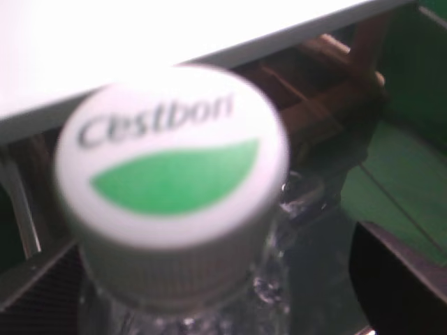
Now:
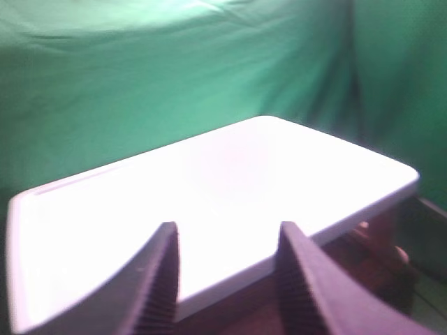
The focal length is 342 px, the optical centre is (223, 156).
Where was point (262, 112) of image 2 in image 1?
out of view
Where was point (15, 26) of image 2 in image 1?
out of view
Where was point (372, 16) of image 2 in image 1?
out of view
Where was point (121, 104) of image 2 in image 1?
out of view
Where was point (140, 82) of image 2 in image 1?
out of view
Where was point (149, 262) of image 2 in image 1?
on the gripper
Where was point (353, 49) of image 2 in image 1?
out of view
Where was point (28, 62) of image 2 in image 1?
out of view
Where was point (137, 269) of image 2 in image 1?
on the gripper
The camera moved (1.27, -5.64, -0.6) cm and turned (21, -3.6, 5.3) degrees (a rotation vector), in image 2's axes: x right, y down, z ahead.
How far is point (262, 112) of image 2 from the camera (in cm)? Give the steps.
In image 1: out of view, so can't triangulate
Estimated depth ≈ 59.6 cm
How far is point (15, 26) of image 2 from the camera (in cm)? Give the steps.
In image 1: out of view, so can't triangulate
Estimated depth ≈ 40.6 cm
